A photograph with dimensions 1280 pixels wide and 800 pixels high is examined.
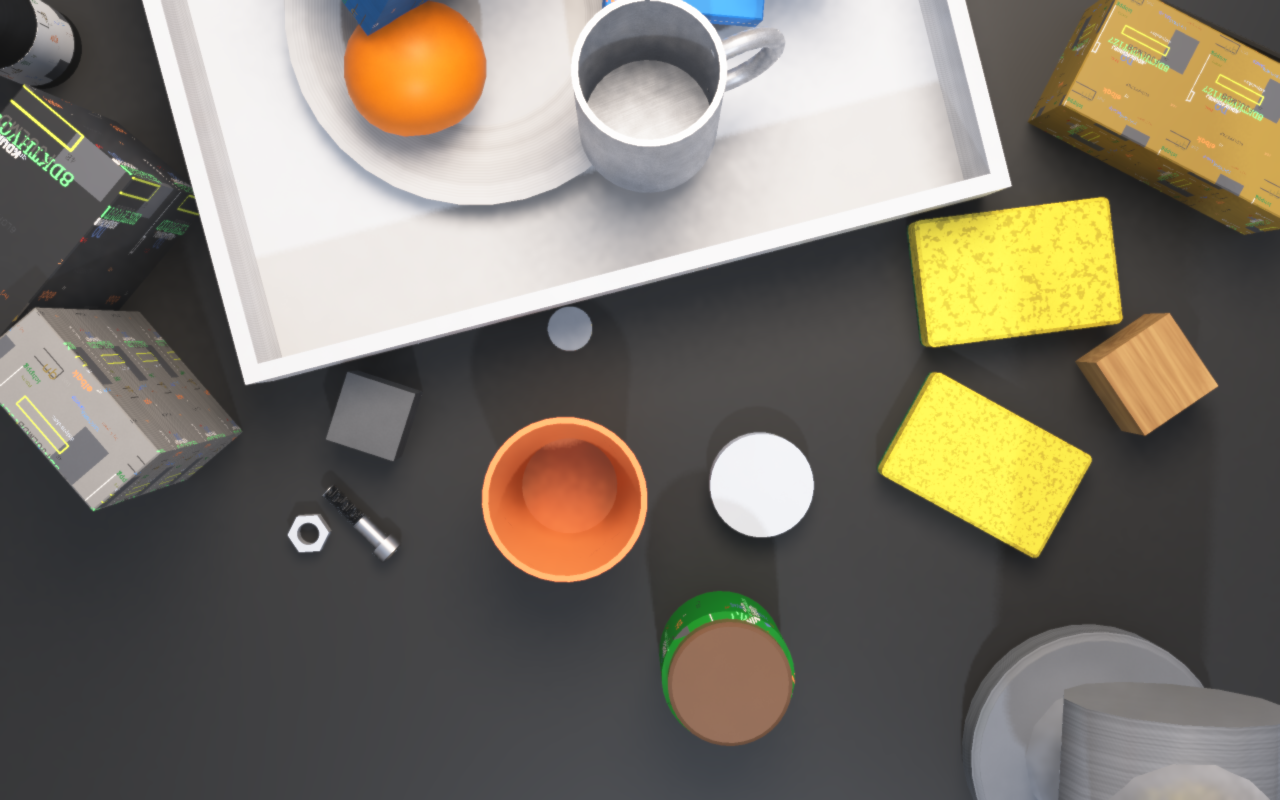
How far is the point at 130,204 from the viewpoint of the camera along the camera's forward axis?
88.5 centimetres

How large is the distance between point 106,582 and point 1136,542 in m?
0.565

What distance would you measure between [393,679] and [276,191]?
274 mm

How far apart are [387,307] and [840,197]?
253 millimetres

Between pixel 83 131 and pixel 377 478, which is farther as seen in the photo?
pixel 377 478

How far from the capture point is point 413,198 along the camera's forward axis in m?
1.013

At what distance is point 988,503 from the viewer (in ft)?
3.278

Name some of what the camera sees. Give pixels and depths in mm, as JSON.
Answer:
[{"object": "sponge", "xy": [1014, 272], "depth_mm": 987}, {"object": "cap", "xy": [761, 484], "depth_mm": 1003}]

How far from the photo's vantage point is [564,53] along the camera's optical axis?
1007 mm

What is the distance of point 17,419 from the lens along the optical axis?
2.748 feet

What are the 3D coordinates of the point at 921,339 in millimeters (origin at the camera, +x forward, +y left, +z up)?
(1013, -153, 33)

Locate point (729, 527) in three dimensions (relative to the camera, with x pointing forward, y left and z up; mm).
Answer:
(1024, -49, -70)

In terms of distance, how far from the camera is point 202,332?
1018 millimetres

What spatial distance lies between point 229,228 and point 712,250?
0.818 ft

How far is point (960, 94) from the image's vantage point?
3.171 ft

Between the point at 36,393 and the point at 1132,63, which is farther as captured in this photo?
the point at 1132,63

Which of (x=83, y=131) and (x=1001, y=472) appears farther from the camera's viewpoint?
(x=1001, y=472)

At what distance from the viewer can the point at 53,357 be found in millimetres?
837
